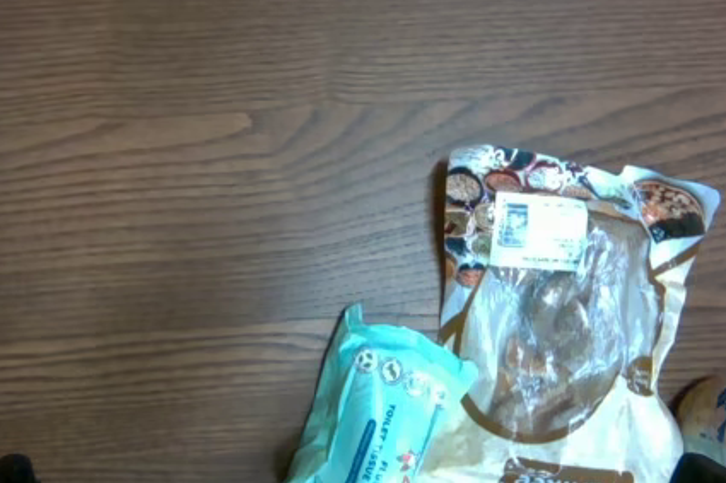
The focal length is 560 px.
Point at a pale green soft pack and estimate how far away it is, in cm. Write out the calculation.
Pixel: (392, 378)
Opposite edges: (310, 413), (422, 458)
Size in pixels = √((422 - 310)² + (458 - 413)²) = 121 px
Actual size ≈ 6.4 cm
Depth = focal length · actual size / size in pixels = 560 · 6.4 / 121 = 29.6 cm
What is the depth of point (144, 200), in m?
0.32
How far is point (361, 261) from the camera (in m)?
0.32
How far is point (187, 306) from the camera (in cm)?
31.6
